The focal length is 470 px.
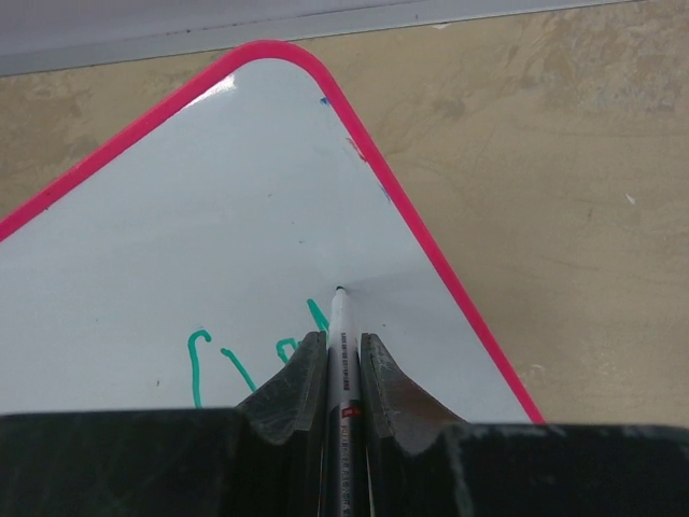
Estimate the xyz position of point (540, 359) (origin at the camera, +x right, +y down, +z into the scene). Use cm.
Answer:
(12.3, 6.3, 28.8)

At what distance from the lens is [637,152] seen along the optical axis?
0.969 ft

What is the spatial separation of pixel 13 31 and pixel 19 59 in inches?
0.98

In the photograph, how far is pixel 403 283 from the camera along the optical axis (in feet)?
0.617

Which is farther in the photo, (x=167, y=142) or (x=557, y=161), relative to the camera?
(x=557, y=161)

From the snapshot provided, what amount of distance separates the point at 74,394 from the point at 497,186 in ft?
0.876

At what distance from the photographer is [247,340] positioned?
189mm

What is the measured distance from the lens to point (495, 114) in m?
0.322

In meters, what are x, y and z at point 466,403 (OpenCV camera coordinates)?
(0.057, 0.067, 0.215)

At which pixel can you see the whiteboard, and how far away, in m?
(157, 215), 0.165 m

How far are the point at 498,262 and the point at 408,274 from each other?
140 millimetres

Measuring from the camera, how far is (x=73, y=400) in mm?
190

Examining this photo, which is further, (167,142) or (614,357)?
(614,357)

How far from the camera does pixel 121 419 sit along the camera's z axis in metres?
0.035

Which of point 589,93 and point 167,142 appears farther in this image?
point 589,93

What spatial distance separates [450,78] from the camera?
0.335m

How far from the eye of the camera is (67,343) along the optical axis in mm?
180

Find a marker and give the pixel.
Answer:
[341, 322]

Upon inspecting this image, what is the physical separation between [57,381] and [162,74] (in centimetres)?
30.3
